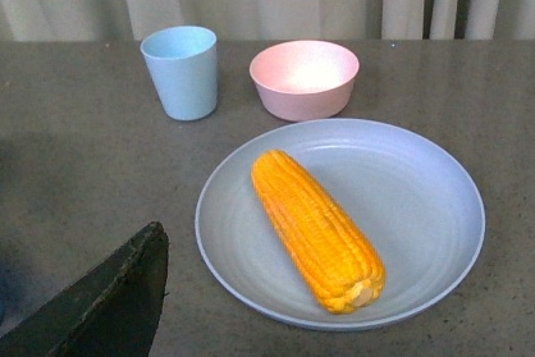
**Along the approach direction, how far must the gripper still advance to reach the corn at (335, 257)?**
6.7 in.

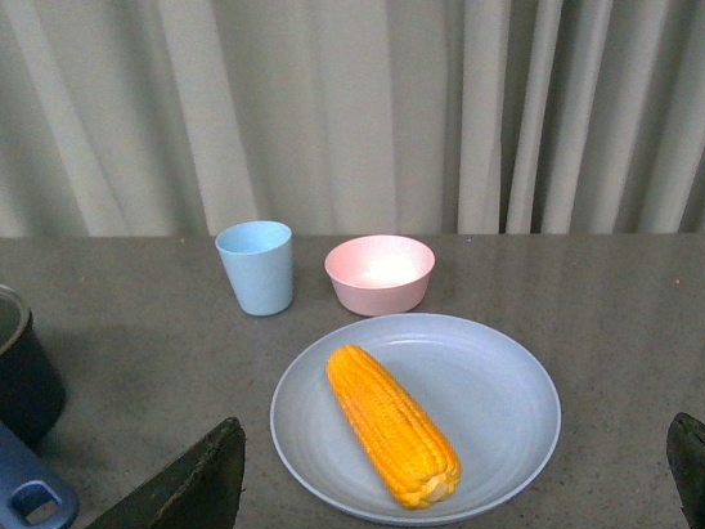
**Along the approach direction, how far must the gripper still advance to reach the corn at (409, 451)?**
6.8 in.

